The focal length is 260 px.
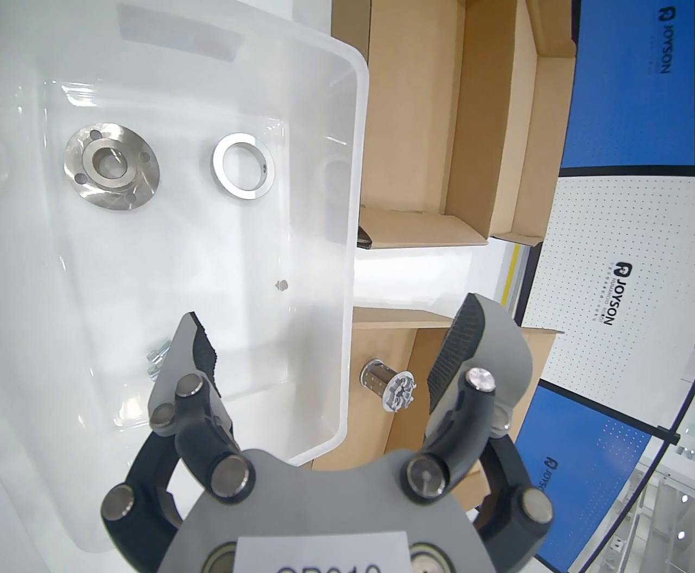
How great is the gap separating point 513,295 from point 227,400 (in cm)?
209.8

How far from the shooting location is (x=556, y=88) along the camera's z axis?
15.38 inches

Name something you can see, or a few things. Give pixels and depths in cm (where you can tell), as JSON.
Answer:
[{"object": "flanged steel disc", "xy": [112, 166], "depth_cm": 17.7}, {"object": "silver ring", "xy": [241, 164]}, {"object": "splined metal hub", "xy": [387, 386], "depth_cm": 31.7}]

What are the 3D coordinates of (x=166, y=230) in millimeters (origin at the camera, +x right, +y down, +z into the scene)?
(-139, -47, 209)

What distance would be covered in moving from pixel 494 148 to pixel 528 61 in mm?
237

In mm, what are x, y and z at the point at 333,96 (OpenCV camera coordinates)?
(-2, -129, 169)

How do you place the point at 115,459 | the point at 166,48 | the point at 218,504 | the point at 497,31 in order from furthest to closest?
the point at 497,31, the point at 115,459, the point at 166,48, the point at 218,504

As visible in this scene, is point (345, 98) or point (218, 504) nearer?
point (218, 504)

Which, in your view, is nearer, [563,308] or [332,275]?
[332,275]

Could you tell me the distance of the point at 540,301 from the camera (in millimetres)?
1756

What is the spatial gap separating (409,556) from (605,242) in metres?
2.21

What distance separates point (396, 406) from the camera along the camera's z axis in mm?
326

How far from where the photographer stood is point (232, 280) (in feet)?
0.81

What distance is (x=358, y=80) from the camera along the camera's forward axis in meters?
0.15

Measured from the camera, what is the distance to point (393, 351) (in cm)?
39.1

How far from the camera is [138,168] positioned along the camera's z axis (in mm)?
185

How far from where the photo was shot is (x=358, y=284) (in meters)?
0.33

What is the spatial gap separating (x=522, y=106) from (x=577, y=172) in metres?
1.79
